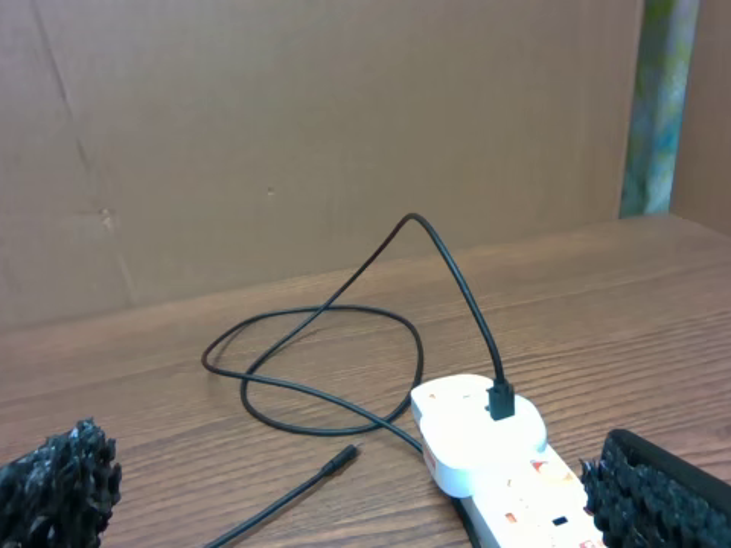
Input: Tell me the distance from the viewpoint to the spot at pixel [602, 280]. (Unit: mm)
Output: 527 mm from the camera.
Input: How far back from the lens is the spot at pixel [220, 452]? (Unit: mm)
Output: That's 362 mm.
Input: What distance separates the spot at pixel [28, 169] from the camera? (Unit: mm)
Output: Its depth is about 533 mm.
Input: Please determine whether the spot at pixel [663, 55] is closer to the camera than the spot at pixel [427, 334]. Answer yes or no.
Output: No
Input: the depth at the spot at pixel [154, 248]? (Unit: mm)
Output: It's about 588 mm away.
